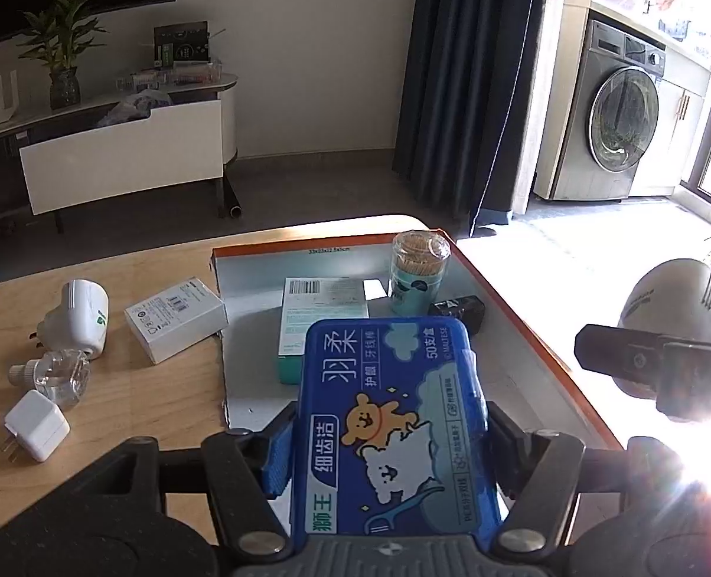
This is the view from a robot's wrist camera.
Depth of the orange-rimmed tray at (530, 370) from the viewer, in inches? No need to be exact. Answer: 12 in
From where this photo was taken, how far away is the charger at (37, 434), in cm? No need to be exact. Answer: 23 cm
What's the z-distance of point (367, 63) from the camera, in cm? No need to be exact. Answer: 154 cm
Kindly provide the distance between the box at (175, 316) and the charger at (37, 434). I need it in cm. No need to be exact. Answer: 15 cm
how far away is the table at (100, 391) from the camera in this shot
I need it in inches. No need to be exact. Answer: 12 in
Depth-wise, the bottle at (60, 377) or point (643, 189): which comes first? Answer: the bottle at (60, 377)
